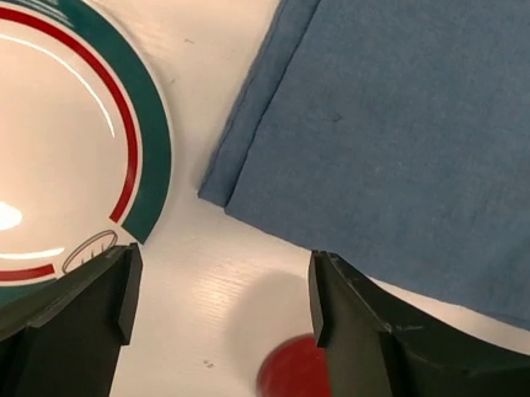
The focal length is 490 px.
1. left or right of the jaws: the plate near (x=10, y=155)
From what I can see, left.
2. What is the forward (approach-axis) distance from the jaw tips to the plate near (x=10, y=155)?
Approx. 4.7 in.
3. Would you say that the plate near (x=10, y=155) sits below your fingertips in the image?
No.
